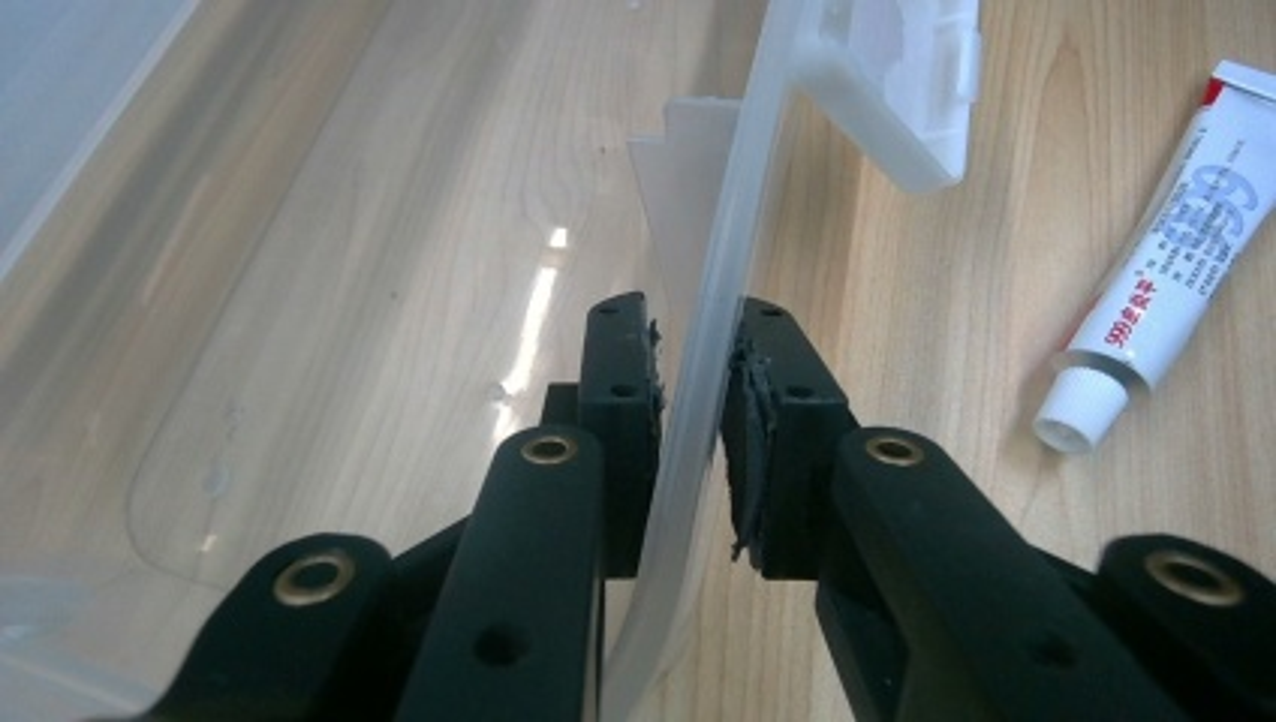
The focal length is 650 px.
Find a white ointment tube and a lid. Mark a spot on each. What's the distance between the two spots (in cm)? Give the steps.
White ointment tube: pixel (1217, 194), depth ≈ 16.5 cm
Lid: pixel (1087, 398), depth ≈ 15.0 cm
Gap in the image plane ≈ 6.7 cm
Depth gap = 16.5 - 15.0 = 1.5 cm
Total distance = √(gap in the image plane² + depth gap²) = √(6.7² + 1.5²) = 6.9 cm
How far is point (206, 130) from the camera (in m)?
0.260
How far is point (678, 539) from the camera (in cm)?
8.6
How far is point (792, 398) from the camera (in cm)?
8.0
